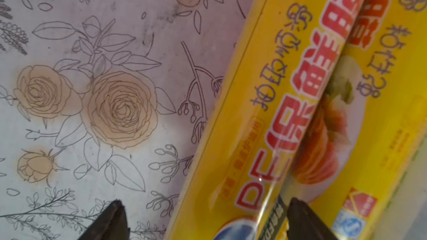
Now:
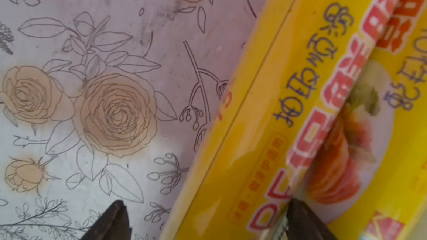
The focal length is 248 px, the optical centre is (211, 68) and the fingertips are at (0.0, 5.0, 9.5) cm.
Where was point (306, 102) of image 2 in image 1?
[277, 88]
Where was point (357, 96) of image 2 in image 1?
[335, 88]
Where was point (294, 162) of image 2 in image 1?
[272, 142]
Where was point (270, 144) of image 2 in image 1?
[250, 127]
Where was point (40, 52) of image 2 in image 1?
[52, 52]
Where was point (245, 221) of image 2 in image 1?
[233, 197]
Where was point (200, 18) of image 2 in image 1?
[196, 20]
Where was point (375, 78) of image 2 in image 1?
[349, 71]
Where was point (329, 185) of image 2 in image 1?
[312, 167]
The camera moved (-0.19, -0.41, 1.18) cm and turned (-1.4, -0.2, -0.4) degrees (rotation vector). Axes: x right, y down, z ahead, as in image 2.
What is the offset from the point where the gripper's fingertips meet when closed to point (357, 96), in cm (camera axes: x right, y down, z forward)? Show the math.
Match in image 1: (335, 88)
Lens distortion: small
Without the rotation = (335, 88) rotated by (1.4, 0.2, 0.4) degrees = (336, 83)
Shift in x = 336 - 357 = -21 px
Pixels from centre = 336 - 211 = 125 px
Depth = (focal length * move right - pixels from centre * move ahead) / shift = (248 * (-0.19) - 125 * 1.18) / (-21) = (-47.12 - 147.5) / (-21) = -194.62 / (-21) = 9.3 cm
Right of the camera = (x - centre x) * depth / focal length = (357 - 211) * 9.3 / 248 = 5.5 cm
Down from the camera = (y - centre y) * depth / focal length = (96 - 68) * 9.3 / 248 = 1.1 cm
From the fingertips = (right, down, depth) - fingertips = (5.5, 1.1, 9.3) - (0.0, 5.0, 9.5) = (5.5, -3.9, -0.2) cm
Between the fingers? no
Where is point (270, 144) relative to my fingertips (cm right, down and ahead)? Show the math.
Match in image 1: (250, 127)
Lens distortion: small
Without the rotation = (250, 127) rotated by (1.4, 0.2, 0.4) degrees = (250, 121)
Shift in y = 121 - 144 = -23 px
Pixels from centre = 121 - 68 = 53 px
Depth = (focal length * move down - pixels from centre * move ahead) / shift = (248 * (-0.41) - 53 * 1.18) / (-23) = (-101.68 - 62.54) / (-23) = -164.22 / (-23) = 7.1 cm
Right of the camera = (x - centre x) * depth / focal length = (270 - 211) * 7.1 / 248 = 1.7 cm
Down from the camera = (y - centre y) * depth / focal length = (144 - 68) * 7.1 / 248 = 2.2 cm
From the fingertips = (right, down, depth) - fingertips = (1.7, 2.2, 7.1) - (0.0, 5.0, 9.5) = (1.7, -2.8, -2.4) cm
Between the fingers? no
